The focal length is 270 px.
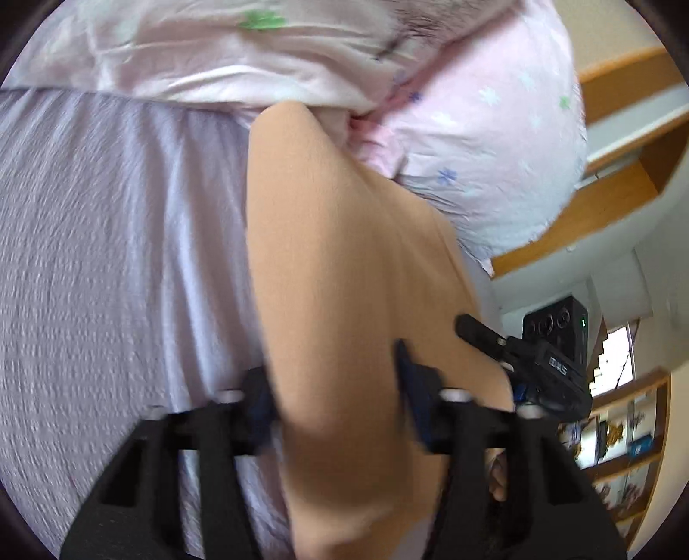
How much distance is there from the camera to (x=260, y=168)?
0.118 meters

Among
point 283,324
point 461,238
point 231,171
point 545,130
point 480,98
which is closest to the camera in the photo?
point 283,324

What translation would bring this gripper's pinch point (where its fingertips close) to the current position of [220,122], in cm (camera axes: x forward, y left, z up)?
(0.6, 8.0, 13.9)

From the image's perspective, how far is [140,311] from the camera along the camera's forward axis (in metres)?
0.073

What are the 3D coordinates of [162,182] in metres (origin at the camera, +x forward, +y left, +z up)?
(0.097, 0.086, 0.047)

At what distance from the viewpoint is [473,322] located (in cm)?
17.7

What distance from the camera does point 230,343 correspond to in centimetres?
9.6

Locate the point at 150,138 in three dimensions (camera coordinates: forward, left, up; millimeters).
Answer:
(96, 102, 75)

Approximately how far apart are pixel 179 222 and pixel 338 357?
8.8 centimetres

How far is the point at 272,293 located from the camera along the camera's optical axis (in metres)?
0.099

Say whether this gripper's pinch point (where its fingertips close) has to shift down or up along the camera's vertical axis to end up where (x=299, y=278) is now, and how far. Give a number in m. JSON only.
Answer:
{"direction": "up", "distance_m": 0.036}

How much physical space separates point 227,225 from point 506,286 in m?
2.451

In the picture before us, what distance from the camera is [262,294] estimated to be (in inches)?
3.96

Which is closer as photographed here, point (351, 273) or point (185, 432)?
point (185, 432)

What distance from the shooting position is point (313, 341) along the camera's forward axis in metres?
0.090

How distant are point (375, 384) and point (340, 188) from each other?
8.5 cm

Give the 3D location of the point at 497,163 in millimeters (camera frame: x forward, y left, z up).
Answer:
(236, -171, 131)

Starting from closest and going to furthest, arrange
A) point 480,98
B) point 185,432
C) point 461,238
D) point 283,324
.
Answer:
point 185,432
point 283,324
point 480,98
point 461,238

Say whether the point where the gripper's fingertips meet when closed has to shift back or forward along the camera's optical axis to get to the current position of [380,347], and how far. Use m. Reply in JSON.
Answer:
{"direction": "back", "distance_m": 0.027}

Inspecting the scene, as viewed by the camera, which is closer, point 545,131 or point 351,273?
point 351,273

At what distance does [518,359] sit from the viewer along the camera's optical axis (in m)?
0.163

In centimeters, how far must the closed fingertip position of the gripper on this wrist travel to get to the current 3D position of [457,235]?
34.7

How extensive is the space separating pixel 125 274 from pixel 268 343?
6.2 cm

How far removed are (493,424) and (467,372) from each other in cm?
10.2

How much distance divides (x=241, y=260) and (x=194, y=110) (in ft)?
0.360

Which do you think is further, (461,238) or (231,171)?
(461,238)

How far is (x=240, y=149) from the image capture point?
0.144 meters
